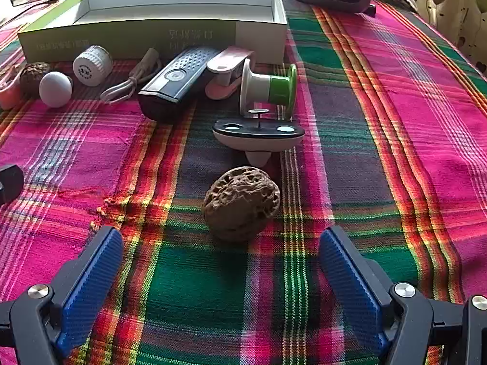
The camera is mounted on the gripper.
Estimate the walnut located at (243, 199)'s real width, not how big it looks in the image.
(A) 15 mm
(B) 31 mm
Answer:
(B) 31 mm
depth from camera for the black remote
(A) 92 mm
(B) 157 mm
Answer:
(B) 157 mm
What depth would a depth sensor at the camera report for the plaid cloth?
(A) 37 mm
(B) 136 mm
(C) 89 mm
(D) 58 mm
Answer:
(C) 89 mm
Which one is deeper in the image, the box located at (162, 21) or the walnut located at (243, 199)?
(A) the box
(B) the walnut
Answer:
(A) the box
